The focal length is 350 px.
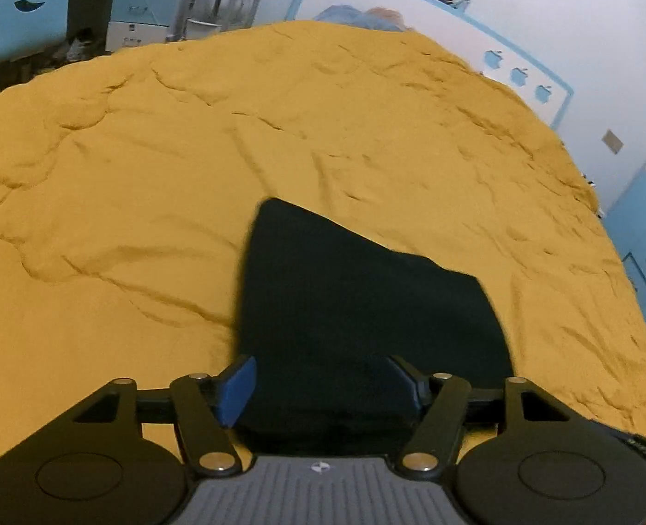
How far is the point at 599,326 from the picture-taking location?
45.7 centimetres

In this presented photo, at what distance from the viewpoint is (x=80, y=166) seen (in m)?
0.267

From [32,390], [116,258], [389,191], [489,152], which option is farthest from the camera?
[489,152]

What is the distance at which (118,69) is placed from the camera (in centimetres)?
37.9

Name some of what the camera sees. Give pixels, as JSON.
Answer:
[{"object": "pants", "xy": [354, 313]}]

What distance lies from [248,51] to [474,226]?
54.5 cm

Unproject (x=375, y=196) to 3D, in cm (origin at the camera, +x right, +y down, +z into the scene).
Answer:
(6.6, -8.3, 42.9)

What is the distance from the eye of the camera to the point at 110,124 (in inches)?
12.58

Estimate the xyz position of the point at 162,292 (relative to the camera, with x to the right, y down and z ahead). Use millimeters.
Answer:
(-114, 20, 227)

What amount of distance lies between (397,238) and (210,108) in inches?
11.81

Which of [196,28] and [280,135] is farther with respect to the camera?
[196,28]

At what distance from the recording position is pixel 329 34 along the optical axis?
3.069ft

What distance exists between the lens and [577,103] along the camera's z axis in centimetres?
146.9

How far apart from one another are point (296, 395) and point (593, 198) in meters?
1.589

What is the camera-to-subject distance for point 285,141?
433 millimetres

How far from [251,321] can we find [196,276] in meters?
0.069

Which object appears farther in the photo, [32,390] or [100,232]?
[100,232]

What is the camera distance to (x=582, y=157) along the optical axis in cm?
166.8
